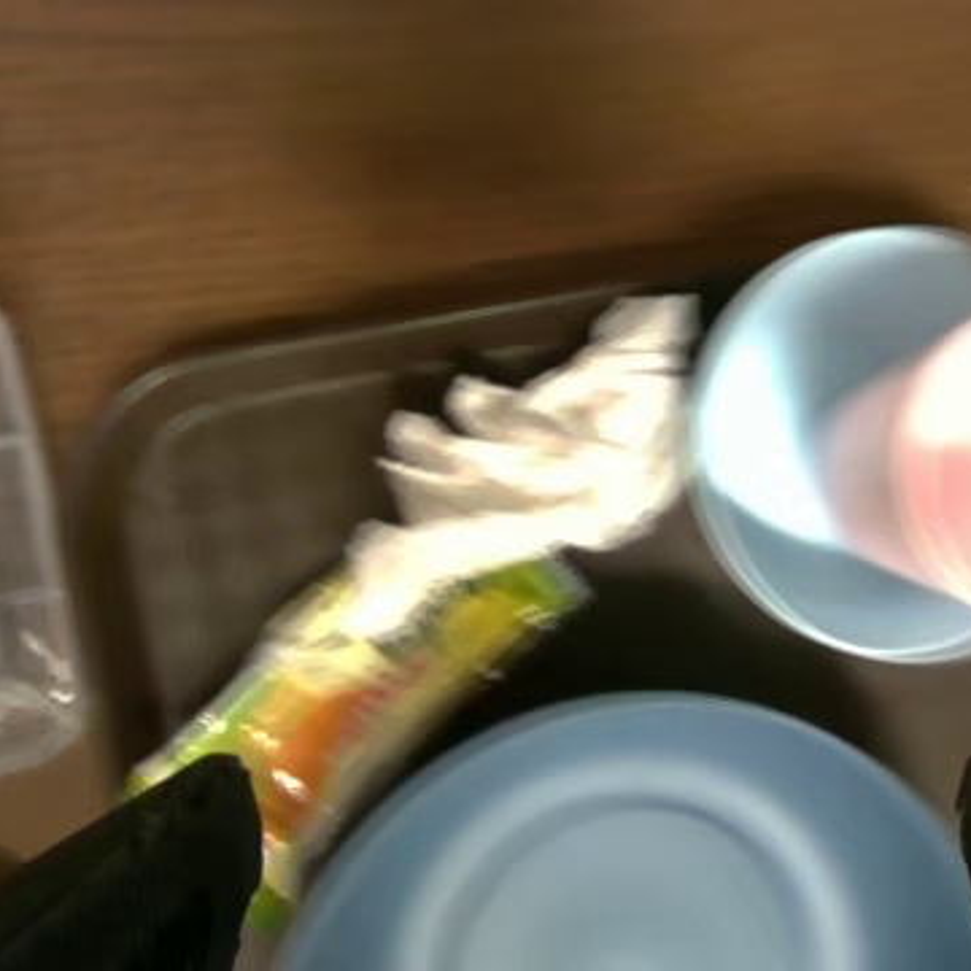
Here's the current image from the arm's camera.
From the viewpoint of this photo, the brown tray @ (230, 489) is 26 centimeters away.
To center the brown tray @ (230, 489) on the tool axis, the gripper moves 11 centimeters left and 4 centimeters down.
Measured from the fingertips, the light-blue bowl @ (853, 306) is 21 centimeters away.
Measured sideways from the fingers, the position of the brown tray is 11 centimeters left.
